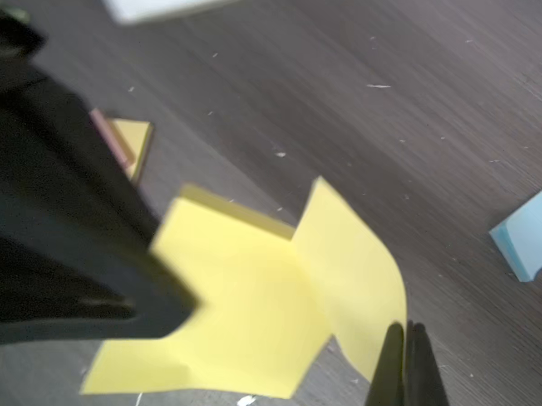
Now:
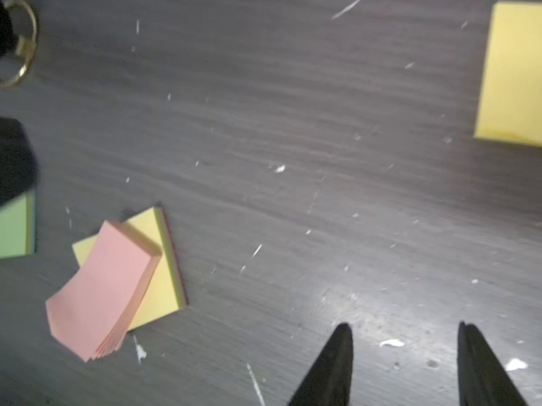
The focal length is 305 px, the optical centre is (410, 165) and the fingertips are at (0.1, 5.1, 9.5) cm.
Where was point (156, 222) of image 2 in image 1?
[144, 136]
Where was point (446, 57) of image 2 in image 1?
[426, 150]
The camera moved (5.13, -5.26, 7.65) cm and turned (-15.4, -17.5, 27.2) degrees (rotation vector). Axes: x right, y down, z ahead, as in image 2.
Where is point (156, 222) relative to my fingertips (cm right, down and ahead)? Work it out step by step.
Match in image 1: (144, 136)
Lens distortion: small
Corrected for the turn = (144, 136) rotated by (15.4, 17.5, -27.2) degrees = (268, 152)
Disparity in x = 268 − 156 = 112 px
Pixels from centre = 268 − 410 = -142 px
Depth = (focal length × move right − pixels from centre × move ahead) ÷ disparity = (305 × 5.13 − (-142) × 7.65) ÷ 112 = (1564.65 − (-1086.3)) ÷ 112 = 2650.95 ÷ 112 = 23.7 cm
Right of the camera ≈ -19.8 cm
Down from the camera ≈ 4.2 cm
From the fingertips = (right, down, depth) − fingertips = (-19.8, 4.2, 23.7) − (0.1, 5.1, 9.5) = (-19.9, -0.9, 14.2) cm
Between the fingers? no
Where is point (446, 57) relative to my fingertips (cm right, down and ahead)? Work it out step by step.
Match in image 1: (426, 150)
Lens distortion: small
Corrected for the turn = (426, 150) rotated by (15.4, 17.5, -27.2) degrees = (494, 33)
Disparity in x = 494 − 446 = 48 px
Pixels from centre = 494 − 410 = 84 px
Depth = (focal length × move right − pixels from centre × move ahead) ÷ disparity = (305 × 5.13 − 84 × 7.65) ÷ 48 = (1564.65 − 642.6) ÷ 48 = 922.05 ÷ 48 = 19.2 cm
Right of the camera ≈ 2.2 cm
Down from the camera ≈ -6.3 cm
From the fingertips = (right, down, depth) − fingertips = (2.2, -6.3, 19.2) − (0.1, 5.1, 9.5) = (2.1, -11.4, 9.7) cm
Between the fingers? no
